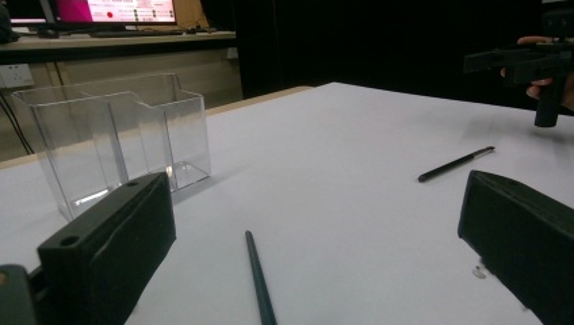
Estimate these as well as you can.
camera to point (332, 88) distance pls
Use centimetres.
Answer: 69.0 centimetres.
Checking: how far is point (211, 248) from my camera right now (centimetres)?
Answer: 21.8 centimetres.
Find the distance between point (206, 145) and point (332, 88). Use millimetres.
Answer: 464 millimetres.
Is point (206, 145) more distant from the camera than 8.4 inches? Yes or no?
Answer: Yes.
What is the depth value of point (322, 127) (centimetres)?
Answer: 45.8 centimetres.
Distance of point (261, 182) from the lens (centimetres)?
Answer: 30.6 centimetres.
